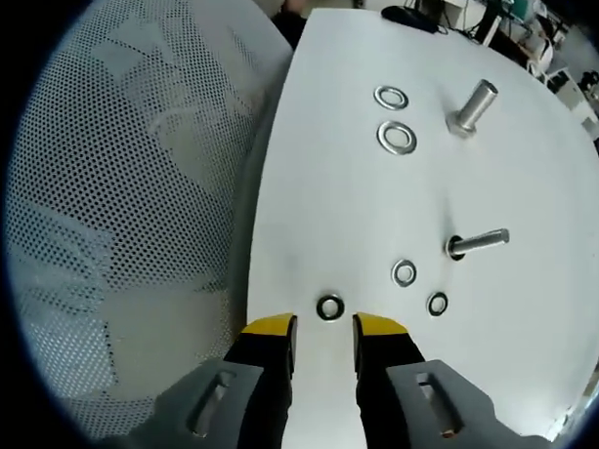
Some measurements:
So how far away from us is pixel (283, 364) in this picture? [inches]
2.6 inches
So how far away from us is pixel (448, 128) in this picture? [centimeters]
15.0 centimeters
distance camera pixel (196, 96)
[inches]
5.3 inches
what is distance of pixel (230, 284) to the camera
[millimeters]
175 millimeters
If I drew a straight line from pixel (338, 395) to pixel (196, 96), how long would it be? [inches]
10.6 inches
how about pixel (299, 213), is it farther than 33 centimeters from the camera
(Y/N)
N
